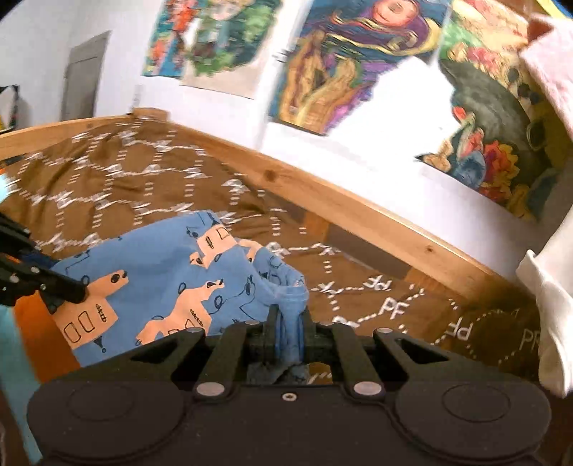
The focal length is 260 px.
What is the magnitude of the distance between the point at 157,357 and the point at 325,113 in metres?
0.458

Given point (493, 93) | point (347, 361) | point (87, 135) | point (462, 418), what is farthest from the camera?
point (87, 135)

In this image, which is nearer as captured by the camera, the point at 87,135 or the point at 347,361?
the point at 347,361

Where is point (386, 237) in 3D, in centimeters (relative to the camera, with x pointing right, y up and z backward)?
(14.3, 1.2, -37.8)

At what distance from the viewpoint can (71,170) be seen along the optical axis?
0.328 metres

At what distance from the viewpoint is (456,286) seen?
333mm

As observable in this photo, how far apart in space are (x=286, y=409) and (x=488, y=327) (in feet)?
1.011

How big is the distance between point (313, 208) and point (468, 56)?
14.73 inches

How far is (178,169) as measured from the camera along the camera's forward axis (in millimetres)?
407

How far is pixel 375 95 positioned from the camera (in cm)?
37.5

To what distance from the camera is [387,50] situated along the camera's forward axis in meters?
0.333

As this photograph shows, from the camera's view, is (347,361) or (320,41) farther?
(320,41)

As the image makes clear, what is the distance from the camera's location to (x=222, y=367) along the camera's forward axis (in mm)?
66

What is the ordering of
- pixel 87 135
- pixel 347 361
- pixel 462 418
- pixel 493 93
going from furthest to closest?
1. pixel 87 135
2. pixel 493 93
3. pixel 347 361
4. pixel 462 418

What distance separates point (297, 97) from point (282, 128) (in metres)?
0.068

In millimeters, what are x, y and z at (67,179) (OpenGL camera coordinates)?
(-369, 111, -319)

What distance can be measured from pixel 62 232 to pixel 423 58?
0.630 meters

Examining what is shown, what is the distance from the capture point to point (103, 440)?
30mm

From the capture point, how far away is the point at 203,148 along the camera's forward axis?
0.493m

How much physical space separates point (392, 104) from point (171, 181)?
1.249 ft

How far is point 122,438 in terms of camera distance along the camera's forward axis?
0.034 metres

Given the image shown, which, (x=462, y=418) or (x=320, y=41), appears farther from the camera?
(x=320, y=41)

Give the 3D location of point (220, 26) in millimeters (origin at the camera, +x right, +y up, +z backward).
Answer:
(-165, 519, -458)
